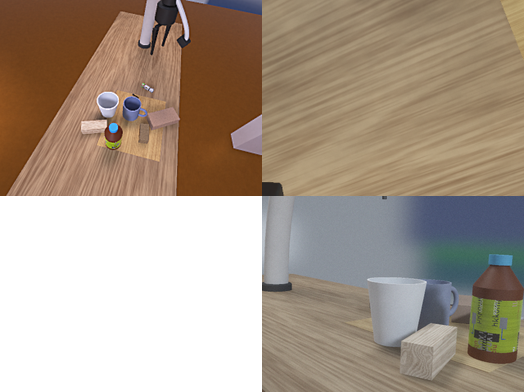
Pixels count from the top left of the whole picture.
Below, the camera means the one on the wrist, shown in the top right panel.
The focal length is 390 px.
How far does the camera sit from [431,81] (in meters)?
0.374

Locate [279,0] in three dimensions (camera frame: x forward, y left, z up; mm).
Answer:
(330, 98, 84)

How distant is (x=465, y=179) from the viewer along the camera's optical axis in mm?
449

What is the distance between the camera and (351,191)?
0.464 meters

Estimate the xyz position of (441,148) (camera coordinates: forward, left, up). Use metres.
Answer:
(0.423, -0.052, -0.054)

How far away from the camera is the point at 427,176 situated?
44.8cm

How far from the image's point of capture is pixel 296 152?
43.0cm

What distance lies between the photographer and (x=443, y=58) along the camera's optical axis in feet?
1.178

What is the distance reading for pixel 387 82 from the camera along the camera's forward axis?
376 millimetres

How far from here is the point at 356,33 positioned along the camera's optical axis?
34.7cm

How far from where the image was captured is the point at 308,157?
435 mm
